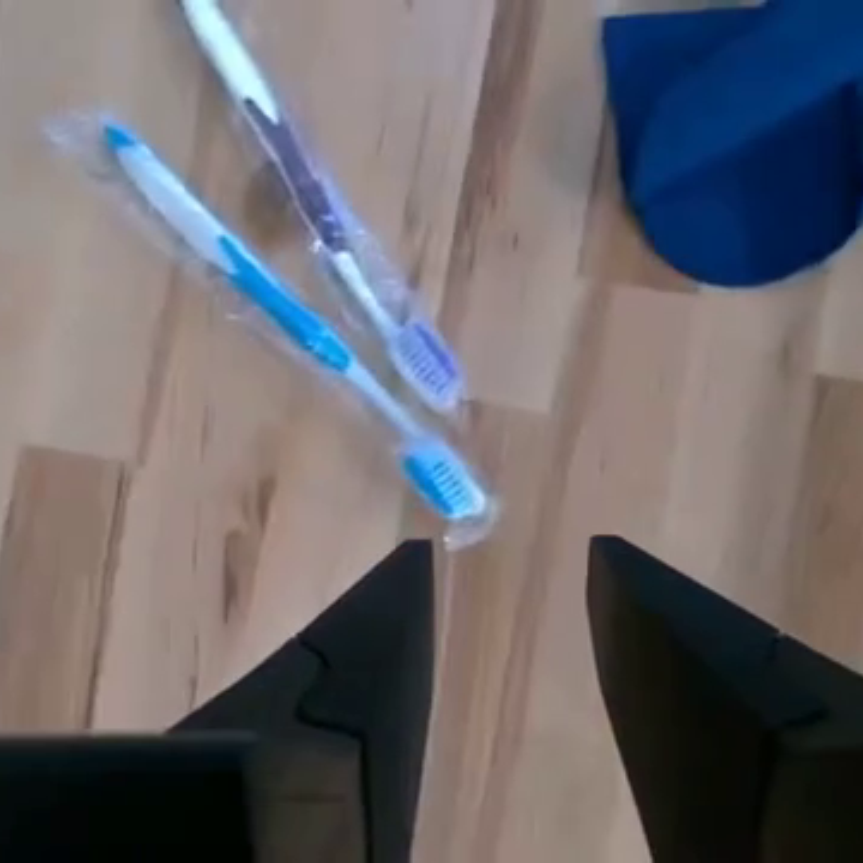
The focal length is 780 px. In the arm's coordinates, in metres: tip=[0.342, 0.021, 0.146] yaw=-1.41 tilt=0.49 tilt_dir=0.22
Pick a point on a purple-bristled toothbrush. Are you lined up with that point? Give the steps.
Purple-bristled toothbrush: at (420, 351)
Spot straight below the gripper: (493, 543)
Gap right in the picture ≈ -0.025 m
Gap up in the picture ≈ 0.065 m
Picture right, in the arm's axes = (cos(yaw), sin(yaw)) = (cos(-1.41), sin(-1.41)) = (0.160, -0.987)
Picture up, in the arm's axes = (-sin(yaw), cos(yaw)) = (0.987, 0.160)
Move = gap right × picture right + gap up × picture up = -0.025 × (0.160, -0.987) + 0.065 × (0.987, 0.160) = (0.060, 0.035) m
New position = tip + move = (0.342, 0.021) + (0.060, 0.035) = (0.402, 0.056) m
Distance to move = √(0.060² + 0.035²) = 0.069 m
Lined up (within 0.02 m)? 0.069 ≥ 0.02, so no
